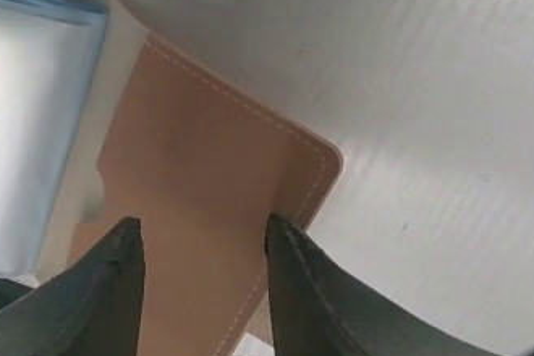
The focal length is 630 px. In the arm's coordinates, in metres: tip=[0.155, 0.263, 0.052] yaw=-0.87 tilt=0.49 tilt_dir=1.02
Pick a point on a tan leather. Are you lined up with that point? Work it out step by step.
Tan leather: at (199, 162)
Where the gripper would land: (227, 176)
Gap right in the image ≈ -0.008 m
Gap up in the image ≈ 0.001 m
Image right, in the arm's axes = (cos(yaw), sin(yaw)) = (cos(-0.87), sin(-0.87)) = (0.645, -0.764)
Image up, in the arm's axes = (-sin(yaw), cos(yaw)) = (0.764, 0.645)
Move = gap right × image right + gap up × image up = -0.008 × (0.645, -0.764) + 0.001 × (0.764, 0.645) = (-0.004, 0.007) m
New position = tip + move = (0.155, 0.263) + (-0.004, 0.007) = (0.151, 0.270) m
Length of the move = √((-0.004)² + 0.007²) = 0.008 m
Lined up (within 0.02 m)? 0.008 < 0.02, so yes
